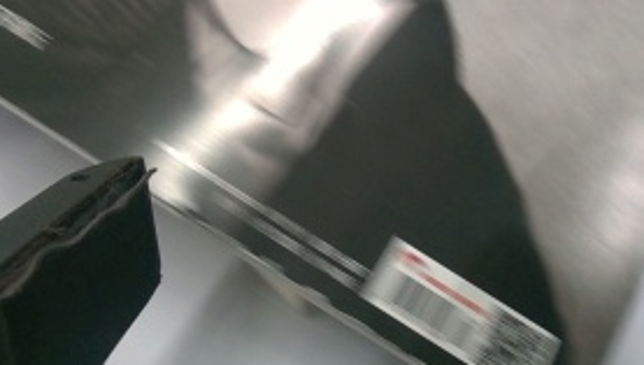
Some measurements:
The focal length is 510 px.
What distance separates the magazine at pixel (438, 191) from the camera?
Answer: 10.4 centimetres
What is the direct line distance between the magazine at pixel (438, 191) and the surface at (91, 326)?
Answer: 6.7 centimetres
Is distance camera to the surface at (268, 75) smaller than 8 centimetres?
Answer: no
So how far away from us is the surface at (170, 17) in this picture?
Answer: 11.6 centimetres
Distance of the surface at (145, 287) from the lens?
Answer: 8.3 centimetres
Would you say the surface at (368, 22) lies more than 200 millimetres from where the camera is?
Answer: no
